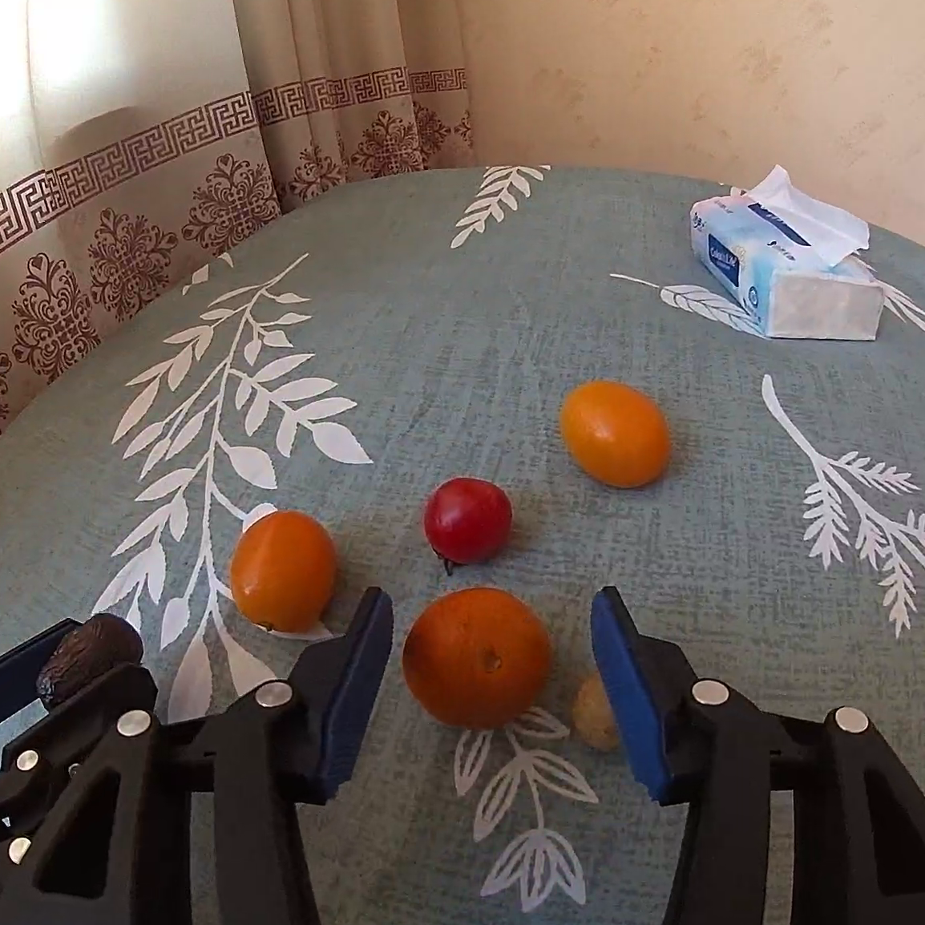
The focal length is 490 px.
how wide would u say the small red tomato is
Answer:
0.029 meters
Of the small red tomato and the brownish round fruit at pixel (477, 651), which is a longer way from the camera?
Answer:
the small red tomato
